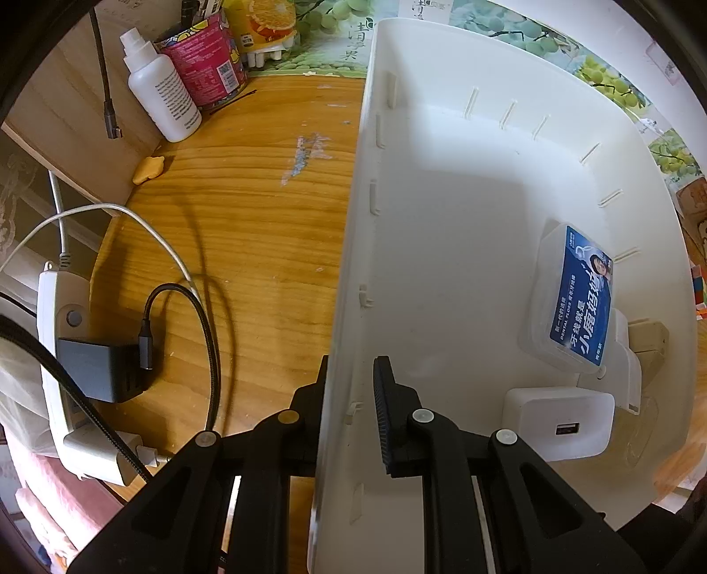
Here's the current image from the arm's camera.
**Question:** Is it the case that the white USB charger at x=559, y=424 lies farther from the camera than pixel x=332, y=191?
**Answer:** Nope

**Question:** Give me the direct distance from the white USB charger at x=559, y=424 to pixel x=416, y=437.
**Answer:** 102 mm

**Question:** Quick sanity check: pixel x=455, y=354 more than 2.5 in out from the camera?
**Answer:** Yep

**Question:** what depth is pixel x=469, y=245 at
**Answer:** 164 mm

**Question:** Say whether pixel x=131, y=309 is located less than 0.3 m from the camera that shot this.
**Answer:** Yep

